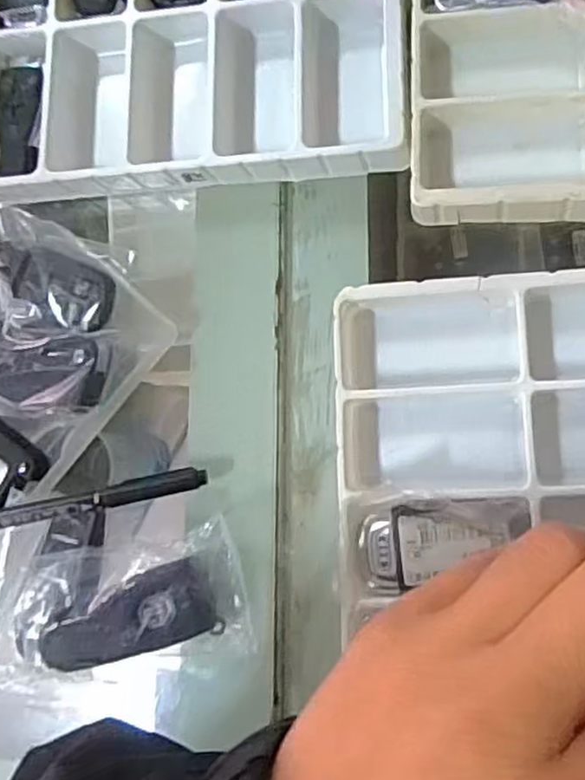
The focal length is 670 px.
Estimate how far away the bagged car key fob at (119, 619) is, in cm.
30.3
